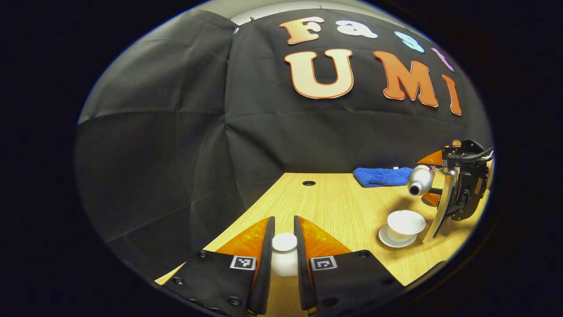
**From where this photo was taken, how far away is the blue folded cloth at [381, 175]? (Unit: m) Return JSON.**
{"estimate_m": 0.470}

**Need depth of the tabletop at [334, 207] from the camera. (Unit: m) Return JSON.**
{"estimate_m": 0.359}

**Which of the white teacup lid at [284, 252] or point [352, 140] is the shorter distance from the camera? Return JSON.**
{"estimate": "white teacup lid at [284, 252]"}

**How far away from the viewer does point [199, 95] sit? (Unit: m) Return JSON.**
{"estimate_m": 0.431}

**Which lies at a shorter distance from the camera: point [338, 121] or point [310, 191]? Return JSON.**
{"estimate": "point [310, 191]"}

